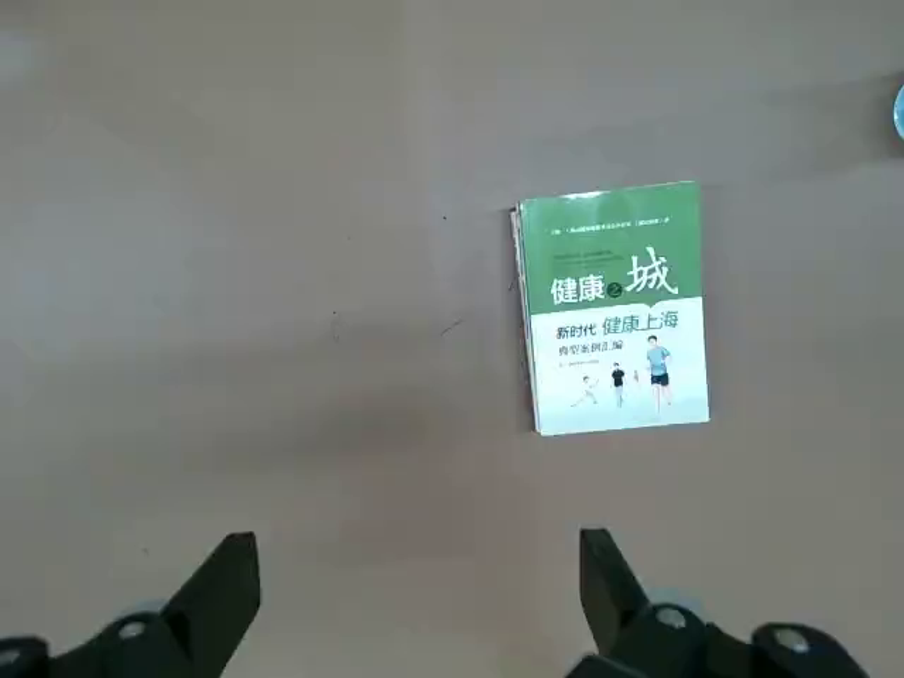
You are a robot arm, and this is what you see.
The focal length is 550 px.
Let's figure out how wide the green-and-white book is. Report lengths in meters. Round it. Roughly 0.18m.
